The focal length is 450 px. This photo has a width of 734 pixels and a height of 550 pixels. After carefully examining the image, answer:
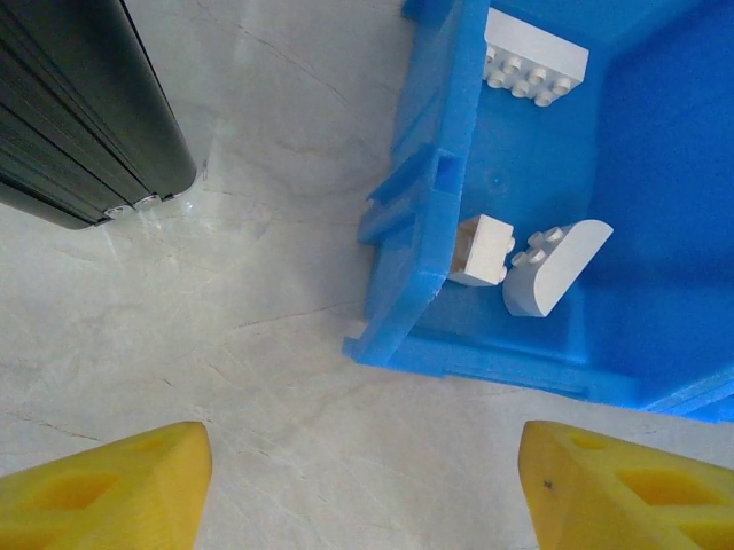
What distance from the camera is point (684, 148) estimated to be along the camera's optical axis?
217 millimetres

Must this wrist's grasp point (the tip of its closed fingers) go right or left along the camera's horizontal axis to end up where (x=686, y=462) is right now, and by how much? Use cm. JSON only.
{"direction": "right", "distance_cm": 5.1}

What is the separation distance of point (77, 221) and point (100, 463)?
14.6cm

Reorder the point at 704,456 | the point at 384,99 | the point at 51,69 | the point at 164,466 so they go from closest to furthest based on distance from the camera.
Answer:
1. the point at 164,466
2. the point at 51,69
3. the point at 384,99
4. the point at 704,456

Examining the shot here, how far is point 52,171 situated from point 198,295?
10.1 centimetres

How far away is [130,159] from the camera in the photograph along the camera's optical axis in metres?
0.15

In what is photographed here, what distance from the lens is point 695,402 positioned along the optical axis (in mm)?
202

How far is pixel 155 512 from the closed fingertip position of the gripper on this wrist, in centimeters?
4.0

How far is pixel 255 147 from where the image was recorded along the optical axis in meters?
0.24

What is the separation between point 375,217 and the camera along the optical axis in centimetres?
20.4

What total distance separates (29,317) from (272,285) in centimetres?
11.3

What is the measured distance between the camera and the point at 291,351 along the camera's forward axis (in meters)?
0.23

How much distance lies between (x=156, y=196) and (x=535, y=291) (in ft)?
0.60

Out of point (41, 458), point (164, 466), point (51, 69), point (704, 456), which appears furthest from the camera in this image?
point (704, 456)

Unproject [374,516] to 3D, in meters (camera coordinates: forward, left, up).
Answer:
(0.238, -0.007, -0.128)

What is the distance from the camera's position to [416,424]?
0.25 m

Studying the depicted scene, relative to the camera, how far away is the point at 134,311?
0.22 meters

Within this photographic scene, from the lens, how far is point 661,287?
0.700ft

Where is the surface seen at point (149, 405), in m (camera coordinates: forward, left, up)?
(0.217, 0.102, -0.062)

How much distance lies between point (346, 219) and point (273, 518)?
15.9cm

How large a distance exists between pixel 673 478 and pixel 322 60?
0.24 m

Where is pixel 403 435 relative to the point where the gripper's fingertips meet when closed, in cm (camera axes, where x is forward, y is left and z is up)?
(15.1, -2.2, -5.2)

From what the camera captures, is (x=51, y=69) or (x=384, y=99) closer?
(x=51, y=69)

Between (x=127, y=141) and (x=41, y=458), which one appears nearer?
(x=127, y=141)

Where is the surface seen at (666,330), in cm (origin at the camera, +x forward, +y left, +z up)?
(20.5, -14.1, -2.5)

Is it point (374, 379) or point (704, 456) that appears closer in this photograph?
point (374, 379)

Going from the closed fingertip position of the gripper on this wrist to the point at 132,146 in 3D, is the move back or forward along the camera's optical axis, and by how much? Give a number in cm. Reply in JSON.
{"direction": "forward", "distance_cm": 4.7}
